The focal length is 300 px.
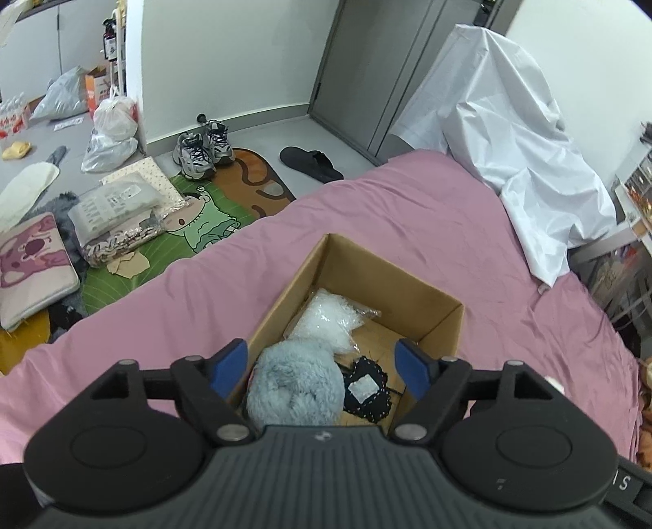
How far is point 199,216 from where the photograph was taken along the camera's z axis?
0.94 m

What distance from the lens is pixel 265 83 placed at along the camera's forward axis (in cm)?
119.8

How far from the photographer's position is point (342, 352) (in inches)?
11.26

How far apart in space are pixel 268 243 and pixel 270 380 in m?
0.19

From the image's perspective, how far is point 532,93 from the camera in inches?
23.07

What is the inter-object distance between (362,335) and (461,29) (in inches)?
30.29

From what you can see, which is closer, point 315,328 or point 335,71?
point 315,328

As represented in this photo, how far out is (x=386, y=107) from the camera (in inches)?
47.25

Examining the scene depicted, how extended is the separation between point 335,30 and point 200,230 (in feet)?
3.85

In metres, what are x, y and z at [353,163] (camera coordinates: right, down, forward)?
(0.143, -0.504, 1.342)

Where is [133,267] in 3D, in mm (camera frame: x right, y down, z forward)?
(-549, -12, 764)

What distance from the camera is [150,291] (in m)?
0.30

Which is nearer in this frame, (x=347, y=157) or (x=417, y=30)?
(x=417, y=30)

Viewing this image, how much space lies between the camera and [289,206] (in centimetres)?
43.4

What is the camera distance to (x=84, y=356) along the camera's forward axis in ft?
0.75

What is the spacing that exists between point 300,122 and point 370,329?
1.43 metres

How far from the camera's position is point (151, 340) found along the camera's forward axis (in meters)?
0.27

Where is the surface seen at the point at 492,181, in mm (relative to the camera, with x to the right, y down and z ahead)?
(391, -208, 598)

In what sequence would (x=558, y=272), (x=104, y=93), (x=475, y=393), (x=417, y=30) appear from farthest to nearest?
(x=104, y=93) → (x=417, y=30) → (x=558, y=272) → (x=475, y=393)

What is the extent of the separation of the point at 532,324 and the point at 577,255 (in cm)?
48.6

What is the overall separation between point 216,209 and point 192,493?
40.20 inches

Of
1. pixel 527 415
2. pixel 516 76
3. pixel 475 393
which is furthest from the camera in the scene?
pixel 516 76

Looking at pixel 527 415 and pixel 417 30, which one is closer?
pixel 527 415
